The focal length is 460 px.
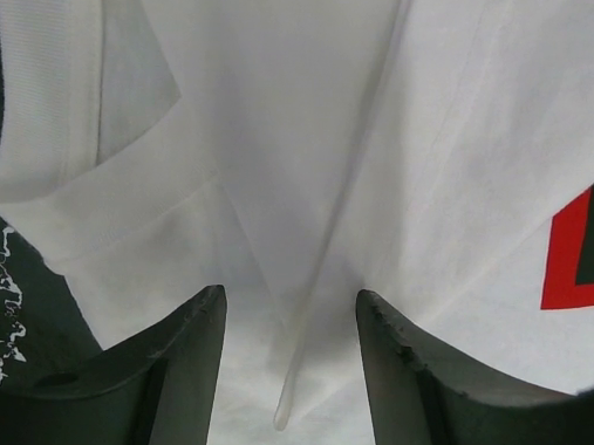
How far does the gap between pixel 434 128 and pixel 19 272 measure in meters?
0.147

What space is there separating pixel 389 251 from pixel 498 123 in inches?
1.99

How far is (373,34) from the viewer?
0.421ft

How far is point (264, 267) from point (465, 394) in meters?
0.098

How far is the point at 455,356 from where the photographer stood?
8.9 centimetres

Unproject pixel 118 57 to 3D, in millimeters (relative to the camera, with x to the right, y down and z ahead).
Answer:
(-51, -47, 133)

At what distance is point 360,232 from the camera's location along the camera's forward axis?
0.149 m

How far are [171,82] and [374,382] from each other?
101 mm

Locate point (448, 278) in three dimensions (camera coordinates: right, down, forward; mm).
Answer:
(51, 19, 153)

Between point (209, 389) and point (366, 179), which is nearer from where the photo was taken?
point (209, 389)

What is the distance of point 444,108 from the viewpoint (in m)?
0.134

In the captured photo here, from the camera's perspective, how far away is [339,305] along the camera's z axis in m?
0.158

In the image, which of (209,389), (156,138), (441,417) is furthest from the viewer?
(156,138)

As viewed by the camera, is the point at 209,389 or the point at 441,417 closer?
the point at 441,417

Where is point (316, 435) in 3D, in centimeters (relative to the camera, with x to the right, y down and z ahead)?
(0.8, 8.5, 17.9)

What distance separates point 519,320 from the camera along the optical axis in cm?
15.8

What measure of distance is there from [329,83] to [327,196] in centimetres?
3.4

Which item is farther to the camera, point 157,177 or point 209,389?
point 157,177

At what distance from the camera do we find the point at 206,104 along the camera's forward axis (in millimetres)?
136

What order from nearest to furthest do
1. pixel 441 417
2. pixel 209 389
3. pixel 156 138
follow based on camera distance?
pixel 441 417 < pixel 209 389 < pixel 156 138

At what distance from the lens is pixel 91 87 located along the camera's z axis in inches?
5.33

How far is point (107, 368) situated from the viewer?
7.8cm

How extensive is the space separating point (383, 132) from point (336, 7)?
3.7 cm
